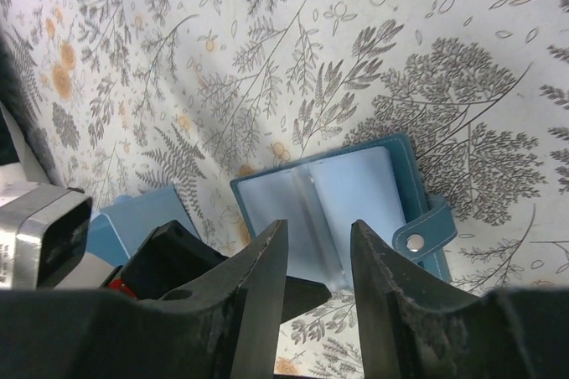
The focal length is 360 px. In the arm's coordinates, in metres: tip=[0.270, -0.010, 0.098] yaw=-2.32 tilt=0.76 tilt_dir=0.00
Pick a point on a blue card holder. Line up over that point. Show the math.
Blue card holder: at (352, 184)
Going straight down, the gripper lands at: (399, 169)
Offset right in the picture ≈ -0.030 m
Offset up in the picture ≈ -0.014 m
Picture right, in the arm's axes = (cos(yaw), sin(yaw)) = (cos(-2.32), sin(-2.32)) = (-0.681, -0.732)
Picture up, in the arm's axes = (-sin(yaw), cos(yaw)) = (0.732, -0.681)
Move = offset right × picture right + offset up × picture up = -0.030 × (-0.681, -0.732) + (-0.014) × (0.732, -0.681) = (0.010, 0.031) m
Target = tip + move = (0.270, -0.010) + (0.010, 0.031) = (0.280, 0.021) m
Distance to move = √(0.010² + 0.031²) = 0.033 m
Lined up before the move (within 0.02 m)? 0.033 ≥ 0.02, so no
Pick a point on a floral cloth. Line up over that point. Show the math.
Floral cloth: at (197, 79)
Going straight down, the gripper lands at: (399, 169)
Offset right in the picture ≈ -0.179 m
Offset up in the picture ≈ 0.048 m
Picture right, in the arm's axes = (cos(yaw), sin(yaw)) = (cos(-2.32), sin(-2.32)) = (-0.681, -0.732)
Picture up, in the arm's axes = (-sin(yaw), cos(yaw)) = (0.732, -0.681)
Move = offset right × picture right + offset up × picture up = -0.179 × (-0.681, -0.732) + 0.048 × (0.732, -0.681) = (0.157, 0.098) m
Target = tip + move = (0.270, -0.010) + (0.157, 0.098) = (0.427, 0.088) m
Distance to move = √(0.157² + 0.098²) = 0.185 m
Lined up before the move (within 0.02 m)? 0.185 ≥ 0.02, so no
